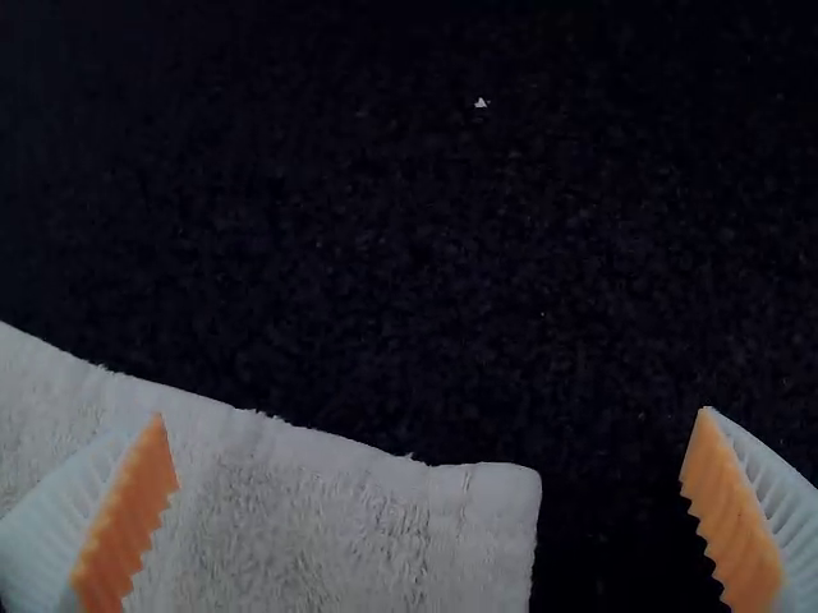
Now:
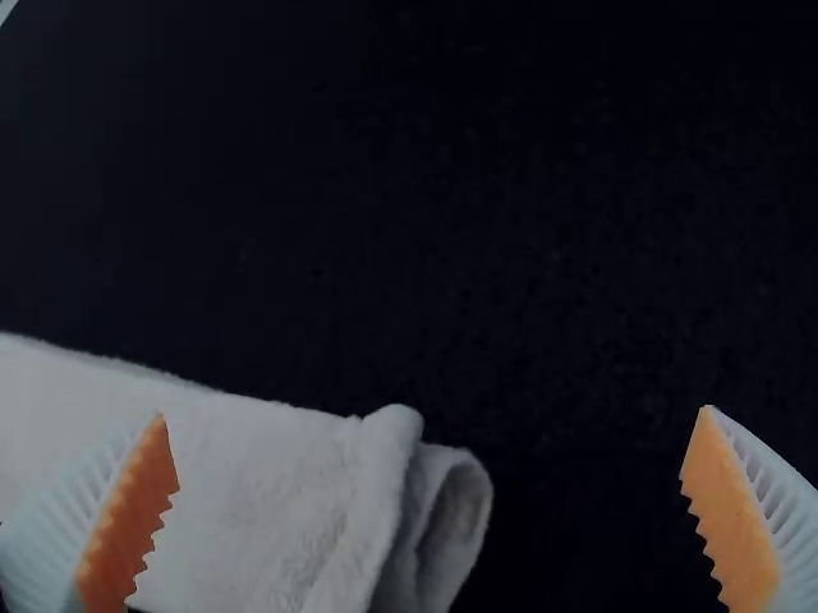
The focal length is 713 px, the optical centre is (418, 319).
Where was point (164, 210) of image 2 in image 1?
out of view
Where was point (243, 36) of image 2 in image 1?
[33, 38]
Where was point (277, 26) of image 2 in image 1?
[77, 40]
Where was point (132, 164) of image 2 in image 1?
out of view
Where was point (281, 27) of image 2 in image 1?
[80, 46]
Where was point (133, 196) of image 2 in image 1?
out of view
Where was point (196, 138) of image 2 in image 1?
out of view
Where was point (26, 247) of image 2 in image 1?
out of view
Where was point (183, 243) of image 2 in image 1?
out of view
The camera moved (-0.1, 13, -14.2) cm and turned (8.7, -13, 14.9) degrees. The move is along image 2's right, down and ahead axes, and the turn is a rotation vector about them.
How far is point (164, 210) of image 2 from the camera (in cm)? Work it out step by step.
Same point in image 1: out of view, so can't triangulate
Depth by eye ≈ 32.4 cm
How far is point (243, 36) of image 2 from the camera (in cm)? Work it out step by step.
Same point in image 1: (33, 38)
Lens distortion: too large to triangulate
Depth by eye ≈ 36.7 cm
